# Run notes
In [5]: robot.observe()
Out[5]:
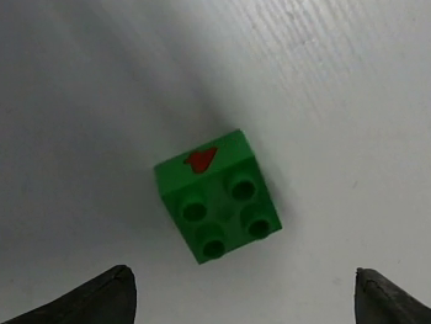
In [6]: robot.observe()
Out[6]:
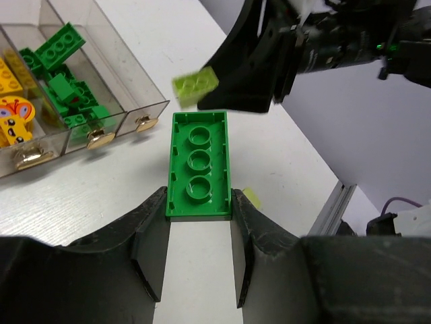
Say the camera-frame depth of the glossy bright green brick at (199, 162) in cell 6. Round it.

~15 centimetres

